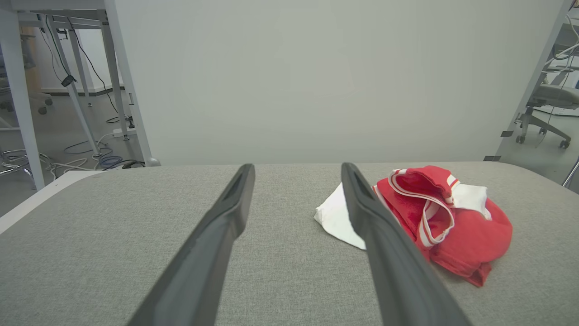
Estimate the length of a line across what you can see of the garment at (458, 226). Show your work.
True size ≈ 14.1 cm
Opposite edges: (413, 168), (491, 269)
Apparent size = √((491 - 413)² + (269 - 168)²) = 128 px
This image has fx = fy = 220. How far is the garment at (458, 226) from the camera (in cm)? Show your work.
Distance from the camera = focal length · true size / apparent size = 220 · 14.1 / 128 = 24.2 cm
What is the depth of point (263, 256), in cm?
26.1
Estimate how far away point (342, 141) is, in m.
0.711
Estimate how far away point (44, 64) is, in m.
2.190
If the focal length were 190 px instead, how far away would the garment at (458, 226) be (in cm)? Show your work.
Distance from the camera = focal length · true size / apparent size = 190 · 14.1 / 128 = 20.9 cm
